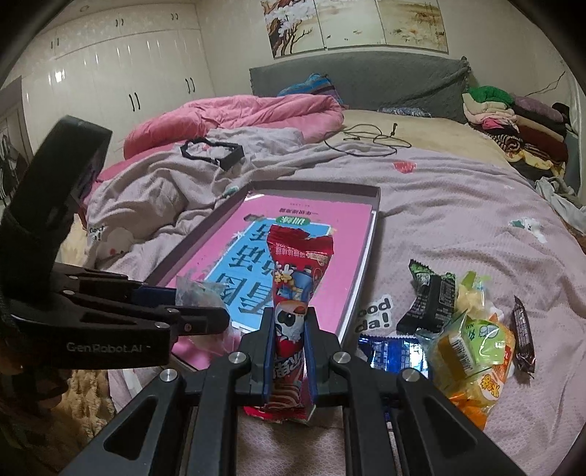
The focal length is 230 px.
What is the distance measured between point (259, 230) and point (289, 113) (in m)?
0.762

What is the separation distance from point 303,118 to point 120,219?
2.579ft

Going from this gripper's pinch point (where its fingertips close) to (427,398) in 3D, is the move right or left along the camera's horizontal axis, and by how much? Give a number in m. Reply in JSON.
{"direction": "right", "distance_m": 0.043}

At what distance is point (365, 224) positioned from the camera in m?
0.277

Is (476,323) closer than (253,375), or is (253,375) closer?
(253,375)

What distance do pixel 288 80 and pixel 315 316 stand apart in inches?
94.23

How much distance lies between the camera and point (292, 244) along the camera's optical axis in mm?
120

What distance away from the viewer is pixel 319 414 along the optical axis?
0.432 feet

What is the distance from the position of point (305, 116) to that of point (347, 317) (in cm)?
89.1

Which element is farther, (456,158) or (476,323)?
(456,158)

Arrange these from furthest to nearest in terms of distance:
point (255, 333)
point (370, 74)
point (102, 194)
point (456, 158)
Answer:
point (370, 74) > point (456, 158) > point (102, 194) > point (255, 333)

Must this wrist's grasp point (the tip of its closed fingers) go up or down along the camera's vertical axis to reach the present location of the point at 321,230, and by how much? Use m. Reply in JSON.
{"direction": "up", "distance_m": 0.069}

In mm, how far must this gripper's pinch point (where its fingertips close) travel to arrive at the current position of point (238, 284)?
122

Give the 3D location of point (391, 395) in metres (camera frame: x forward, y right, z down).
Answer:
(0.061, 0.035, 0.048)

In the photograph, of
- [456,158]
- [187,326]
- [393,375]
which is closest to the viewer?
[393,375]

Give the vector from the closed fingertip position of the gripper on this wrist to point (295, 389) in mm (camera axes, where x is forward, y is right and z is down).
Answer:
(-27, 1, 33)

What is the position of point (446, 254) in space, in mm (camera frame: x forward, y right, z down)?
(208, 174, -1)

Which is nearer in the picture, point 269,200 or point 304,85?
point 269,200

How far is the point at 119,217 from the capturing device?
1.052ft

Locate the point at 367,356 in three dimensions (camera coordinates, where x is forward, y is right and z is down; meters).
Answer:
(0.154, 0.059, 0.077)

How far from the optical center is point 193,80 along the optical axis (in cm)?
193.4

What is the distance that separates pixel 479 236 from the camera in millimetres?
218

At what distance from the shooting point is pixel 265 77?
1789 mm

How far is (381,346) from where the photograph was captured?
0.149 meters

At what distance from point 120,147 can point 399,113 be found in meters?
2.478

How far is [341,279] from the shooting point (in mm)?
219

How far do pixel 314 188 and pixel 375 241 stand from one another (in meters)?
0.141
